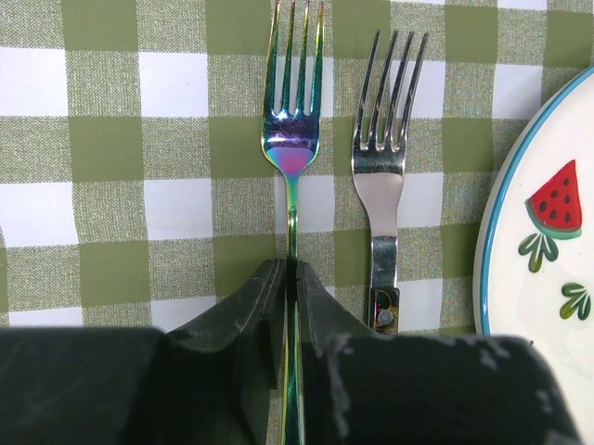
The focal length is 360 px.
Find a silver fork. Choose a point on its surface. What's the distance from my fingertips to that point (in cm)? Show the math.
Where the fingertips would meet: at (289, 265), depth ≈ 15.0 cm
Silver fork: at (378, 159), depth ≈ 15.3 cm
Forward = object depth - fingertip depth = 15.3 - 15.0 = 0.3 cm
Right of the fingertips ≈ 3.7 cm
Down from the fingertips ≈ -4.4 cm
Total distance = sqrt(forward^2 + right^2 + down^2) = sqrt(0.3^2 + 3.7^2 + (-4.4)^2) = 5.8 cm
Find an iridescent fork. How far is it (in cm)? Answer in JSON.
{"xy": [290, 133], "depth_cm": 14.5}
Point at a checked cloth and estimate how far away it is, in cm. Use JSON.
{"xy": [143, 195], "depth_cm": 13.9}
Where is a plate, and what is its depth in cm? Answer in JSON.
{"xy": [533, 283], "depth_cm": 16.6}
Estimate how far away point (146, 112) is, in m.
0.14
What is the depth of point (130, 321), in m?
0.14
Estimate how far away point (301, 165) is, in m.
0.15
